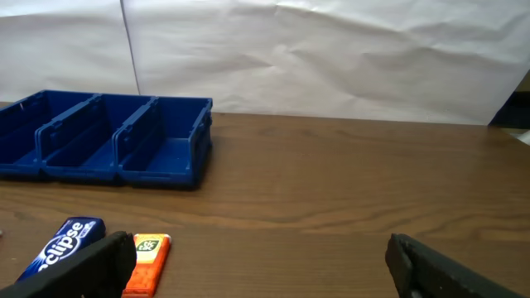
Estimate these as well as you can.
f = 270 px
Question: If someone slid the orange box seen at (153,243) over to the blue plastic three-compartment tray seen at (79,136), would it travel up or down in the frame?
Answer: up

Question: Does the claw lie to the left of the blue pack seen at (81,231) here? True or false?
Answer: false

Question: If the goal is to move the gripper away from the blue plastic three-compartment tray seen at (79,136), is the correct sideways direction left or right?
Answer: right

Question: Which way does the blue plastic three-compartment tray seen at (79,136) have to go in the picture to reach the blue pack? Up or down?
Answer: down

Question: Should the gripper move right or left so that it ends up closer to the orange box seen at (153,243)?
Answer: left

Question: If the robot picked up the blue plastic three-compartment tray seen at (79,136) and set it down at the blue pack, would the object move farther from the camera or closer to the camera?
Answer: closer

